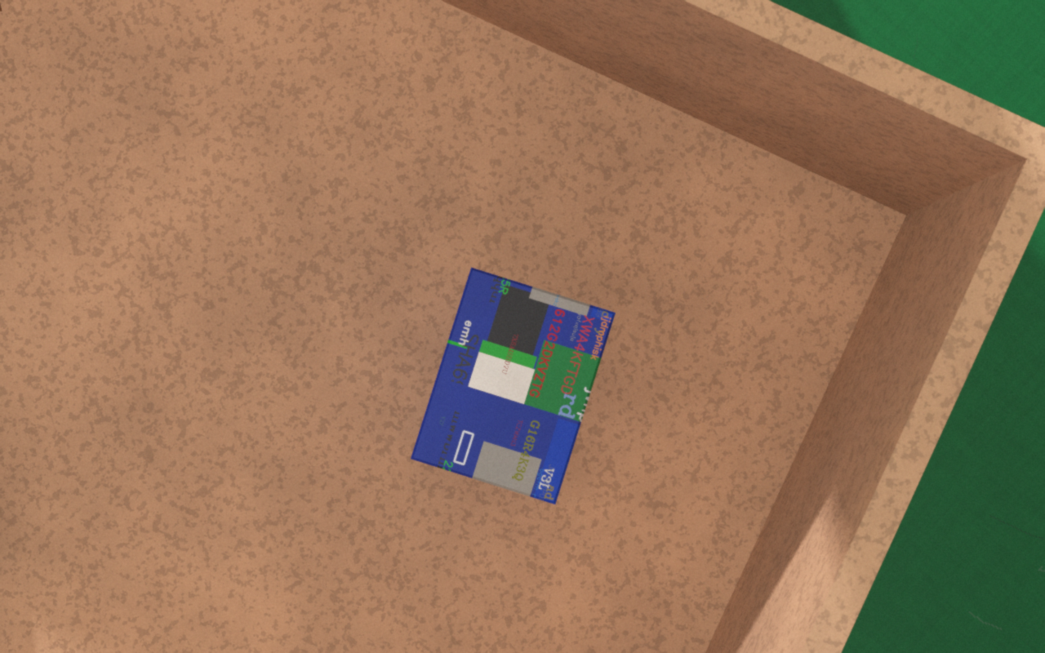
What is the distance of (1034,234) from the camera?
0.701m

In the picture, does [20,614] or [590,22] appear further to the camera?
[20,614]

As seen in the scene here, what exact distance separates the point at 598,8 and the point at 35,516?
27.2cm

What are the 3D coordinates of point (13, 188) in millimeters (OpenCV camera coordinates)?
(-180, -49, 699)

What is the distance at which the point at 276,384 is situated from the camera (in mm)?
696

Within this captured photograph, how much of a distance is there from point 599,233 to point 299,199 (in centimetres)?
10.7

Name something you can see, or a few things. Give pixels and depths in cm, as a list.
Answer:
- box [513,385]: 64.3 cm

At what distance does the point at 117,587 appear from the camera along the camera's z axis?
2.276ft

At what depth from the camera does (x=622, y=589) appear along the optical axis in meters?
0.694

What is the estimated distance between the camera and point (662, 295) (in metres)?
0.698

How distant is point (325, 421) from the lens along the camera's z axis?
696mm

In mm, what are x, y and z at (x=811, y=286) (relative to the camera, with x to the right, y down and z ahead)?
(102, -14, 698)

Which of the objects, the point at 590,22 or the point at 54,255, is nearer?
the point at 590,22

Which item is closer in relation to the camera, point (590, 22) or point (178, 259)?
point (590, 22)

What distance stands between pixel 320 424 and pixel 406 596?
0.068 metres

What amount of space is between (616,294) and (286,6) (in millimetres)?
155

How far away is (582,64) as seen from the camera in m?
0.697

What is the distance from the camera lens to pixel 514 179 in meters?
0.699
